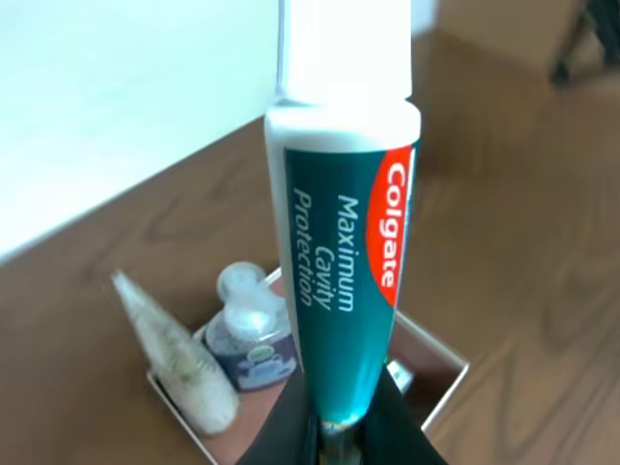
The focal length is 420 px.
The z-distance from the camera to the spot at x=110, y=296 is 20 inches.
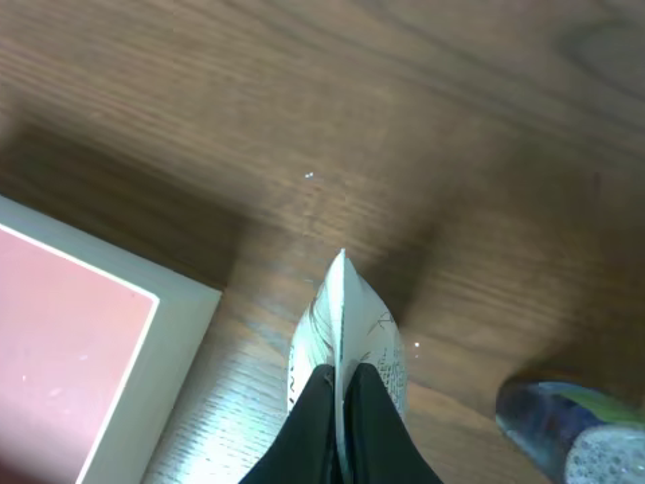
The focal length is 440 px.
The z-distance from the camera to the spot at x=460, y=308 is 11 inches.
